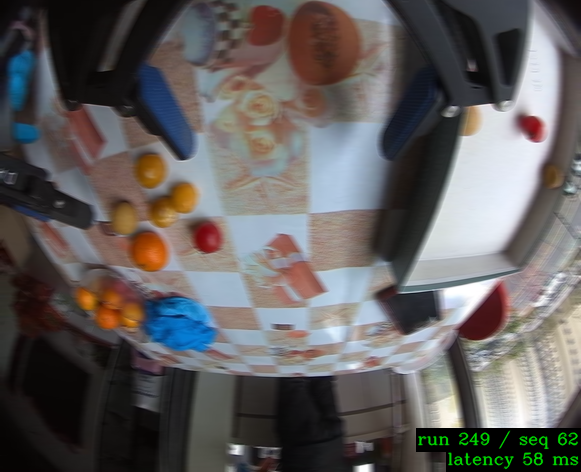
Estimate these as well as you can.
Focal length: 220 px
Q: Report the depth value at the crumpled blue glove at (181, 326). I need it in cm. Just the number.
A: 23.8
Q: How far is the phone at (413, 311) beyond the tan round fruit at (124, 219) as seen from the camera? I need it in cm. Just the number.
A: 10.7
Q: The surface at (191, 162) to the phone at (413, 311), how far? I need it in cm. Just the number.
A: 30.5
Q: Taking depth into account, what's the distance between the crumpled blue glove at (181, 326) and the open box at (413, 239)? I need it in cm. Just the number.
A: 27.2
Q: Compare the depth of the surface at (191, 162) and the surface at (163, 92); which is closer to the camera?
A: surface at (163, 92)
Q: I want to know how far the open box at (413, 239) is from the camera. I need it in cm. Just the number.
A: 14.8
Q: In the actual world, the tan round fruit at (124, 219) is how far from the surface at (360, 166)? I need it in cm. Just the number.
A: 18.1
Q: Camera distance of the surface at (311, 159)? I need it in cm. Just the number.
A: 13.7
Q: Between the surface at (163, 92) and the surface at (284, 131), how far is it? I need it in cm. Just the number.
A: 7.5
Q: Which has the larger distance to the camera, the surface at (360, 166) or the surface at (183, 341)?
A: surface at (183, 341)
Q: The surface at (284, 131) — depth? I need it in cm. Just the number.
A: 12.6
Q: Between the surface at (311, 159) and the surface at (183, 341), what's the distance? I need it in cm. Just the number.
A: 27.5
